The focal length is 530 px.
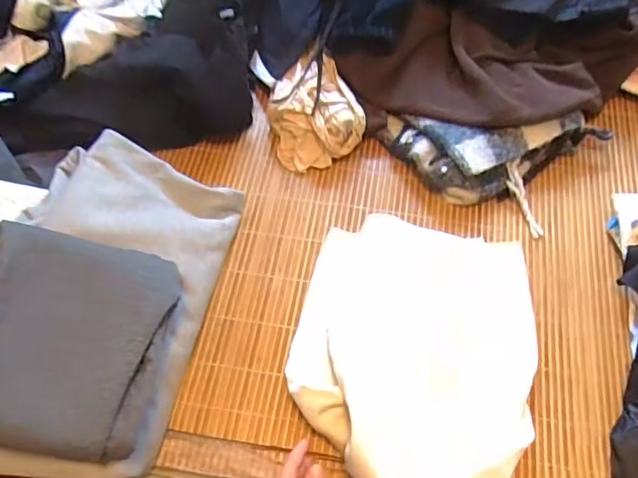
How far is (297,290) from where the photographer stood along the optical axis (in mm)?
708

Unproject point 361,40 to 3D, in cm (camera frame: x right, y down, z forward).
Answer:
(6.3, -29.1, 80.2)

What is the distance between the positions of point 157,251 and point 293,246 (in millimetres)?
189

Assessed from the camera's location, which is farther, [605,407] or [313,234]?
[313,234]

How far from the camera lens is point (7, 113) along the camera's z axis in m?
0.789

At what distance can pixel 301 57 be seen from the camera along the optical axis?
0.840m

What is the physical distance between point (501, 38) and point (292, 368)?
0.629m

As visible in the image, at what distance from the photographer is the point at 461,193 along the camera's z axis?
0.757 metres

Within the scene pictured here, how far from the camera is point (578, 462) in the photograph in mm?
591

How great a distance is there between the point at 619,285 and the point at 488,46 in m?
0.418

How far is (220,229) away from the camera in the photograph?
71.1cm

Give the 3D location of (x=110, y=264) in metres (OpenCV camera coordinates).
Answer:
(-0.216, 0.028, 0.552)

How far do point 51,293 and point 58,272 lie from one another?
0.073 feet

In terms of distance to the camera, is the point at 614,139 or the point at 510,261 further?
the point at 614,139

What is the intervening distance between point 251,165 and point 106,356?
0.389m

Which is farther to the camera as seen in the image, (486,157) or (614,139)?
(614,139)

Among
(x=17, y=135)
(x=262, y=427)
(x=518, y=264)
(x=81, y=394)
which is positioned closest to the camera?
(x=81, y=394)

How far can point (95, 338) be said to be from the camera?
21.02 inches

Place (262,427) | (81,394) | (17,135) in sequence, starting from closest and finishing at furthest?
1. (81,394)
2. (262,427)
3. (17,135)

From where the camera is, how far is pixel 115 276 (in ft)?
1.810

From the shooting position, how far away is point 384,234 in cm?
74.0

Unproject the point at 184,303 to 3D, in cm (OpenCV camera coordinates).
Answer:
(-16.2, 7.9, 63.4)

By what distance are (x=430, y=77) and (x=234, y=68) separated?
30.3cm
